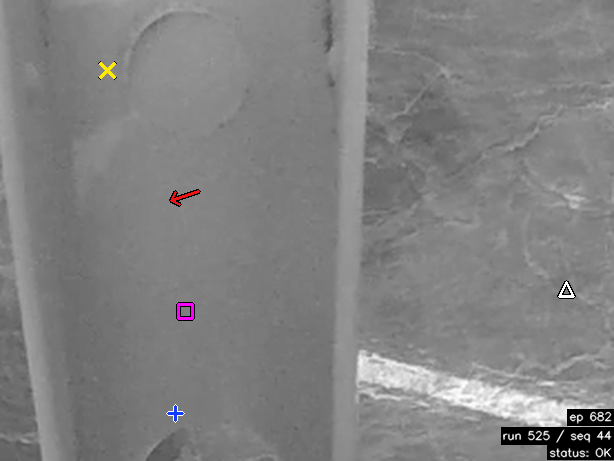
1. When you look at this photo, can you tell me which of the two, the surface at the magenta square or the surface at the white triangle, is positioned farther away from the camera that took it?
surface at the white triangle
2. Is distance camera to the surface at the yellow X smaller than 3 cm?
no
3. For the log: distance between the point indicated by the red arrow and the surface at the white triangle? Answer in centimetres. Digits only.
15.1
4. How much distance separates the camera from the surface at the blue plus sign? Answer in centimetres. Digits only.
7.3
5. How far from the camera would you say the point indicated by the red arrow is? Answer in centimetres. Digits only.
6.7
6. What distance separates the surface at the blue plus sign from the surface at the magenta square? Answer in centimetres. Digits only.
0.9
